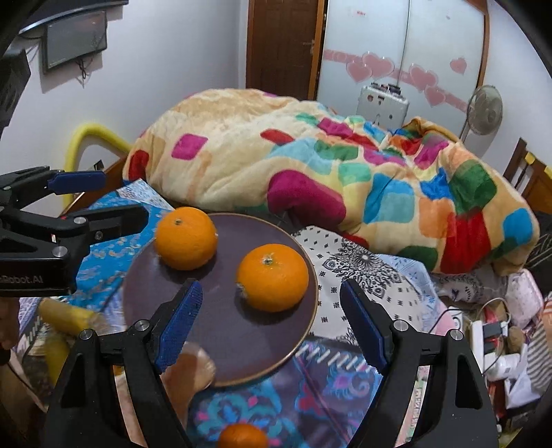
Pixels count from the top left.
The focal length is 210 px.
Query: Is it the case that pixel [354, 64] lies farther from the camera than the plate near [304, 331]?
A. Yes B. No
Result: A. Yes
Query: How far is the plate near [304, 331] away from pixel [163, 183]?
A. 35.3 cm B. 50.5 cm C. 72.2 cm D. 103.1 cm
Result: B. 50.5 cm
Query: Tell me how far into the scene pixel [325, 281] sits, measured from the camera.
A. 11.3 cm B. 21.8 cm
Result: B. 21.8 cm
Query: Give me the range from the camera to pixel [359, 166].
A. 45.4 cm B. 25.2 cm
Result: A. 45.4 cm
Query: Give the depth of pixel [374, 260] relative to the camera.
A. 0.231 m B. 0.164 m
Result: A. 0.231 m
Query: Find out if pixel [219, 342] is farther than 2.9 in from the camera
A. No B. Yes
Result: B. Yes
